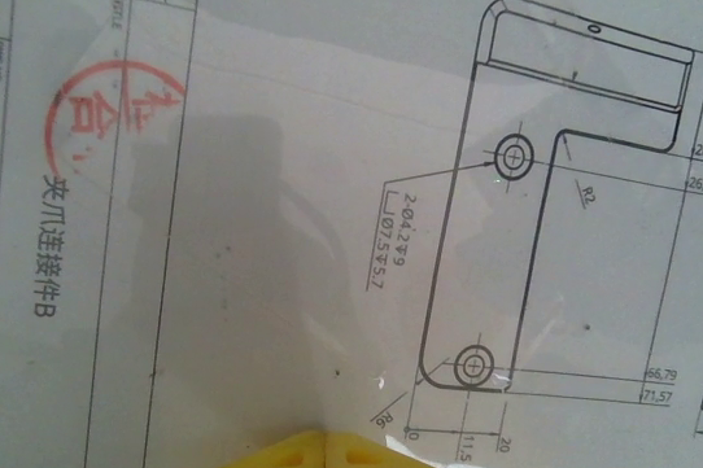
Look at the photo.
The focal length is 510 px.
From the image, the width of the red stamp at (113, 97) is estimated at 11 mm.
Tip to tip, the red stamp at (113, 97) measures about 22 mm.
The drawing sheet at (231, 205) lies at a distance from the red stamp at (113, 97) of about 25 mm.
